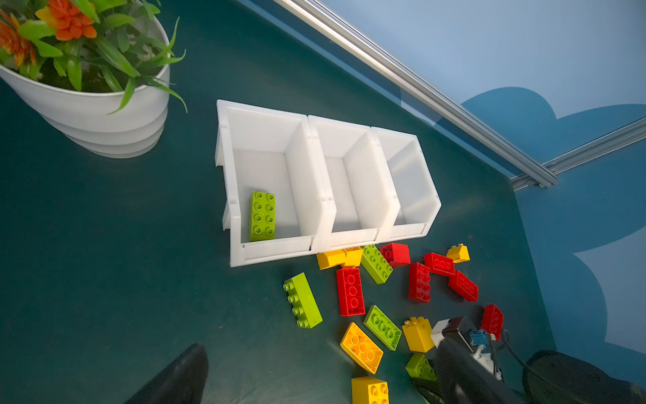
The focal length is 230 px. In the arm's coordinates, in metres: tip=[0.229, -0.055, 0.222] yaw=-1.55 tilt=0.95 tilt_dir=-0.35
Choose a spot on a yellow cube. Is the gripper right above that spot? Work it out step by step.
Yellow cube: pixel (368, 388)
Spot straight below the gripper: (235, 334)
Error right in the picture ≈ 0.166 m
Error up in the picture ≈ -0.060 m
Picture right, in the arm's axes = (cos(yaw), sin(yaw)) = (cos(-1.55), sin(-1.55)) = (0.021, -1.000)
Picture up, in the arm's axes = (-sin(yaw), cos(yaw)) = (1.000, 0.021)
Move = error right × picture right + error up × picture up = 0.166 × (0.021, -1.000) + (-0.060) × (1.000, 0.021) = (-0.057, -0.167) m
Goal = tip + move = (0.229, -0.055) + (-0.057, -0.167) = (0.172, -0.222) m
Length of the move = √((-0.057)² + (-0.167)²) = 0.176 m
Lined up (within 0.02 m)? 0.176 ≥ 0.02, so no
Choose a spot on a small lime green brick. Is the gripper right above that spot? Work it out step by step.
Small lime green brick: pixel (263, 201)
Spot straight below the gripper: (235, 334)
Error right in the picture ≈ 0.013 m
Error up in the picture ≈ 0.155 m
Picture right, in the arm's axes = (cos(yaw), sin(yaw)) = (cos(-1.55), sin(-1.55)) = (0.021, -1.000)
Picture up, in the arm's axes = (-sin(yaw), cos(yaw)) = (1.000, 0.021)
Move = error right × picture right + error up × picture up = 0.013 × (0.021, -1.000) + 0.155 × (1.000, 0.021) = (0.155, -0.010) m
Goal = tip + move = (0.229, -0.055) + (0.155, -0.010) = (0.384, -0.065) m
Length of the move = √(0.155² + (-0.010)²) = 0.155 m
Lined up (within 0.02 m)? 0.155 ≥ 0.02, so no
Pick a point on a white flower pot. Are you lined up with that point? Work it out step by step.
White flower pot: pixel (122, 135)
Spot straight below the gripper: (235, 334)
Error right in the picture ≈ -0.138 m
Error up in the picture ≈ 0.173 m
Picture right, in the arm's axes = (cos(yaw), sin(yaw)) = (cos(-1.55), sin(-1.55)) = (0.021, -1.000)
Picture up, in the arm's axes = (-sin(yaw), cos(yaw)) = (1.000, 0.021)
Move = error right × picture right + error up × picture up = -0.138 × (0.021, -1.000) + 0.173 × (1.000, 0.021) = (0.170, 0.142) m
Goal = tip + move = (0.229, -0.055) + (0.170, 0.142) = (0.399, 0.087) m
Length of the move = √(0.170² + 0.142²) = 0.222 m
Lined up (within 0.02 m)? 0.222 ≥ 0.02, so no
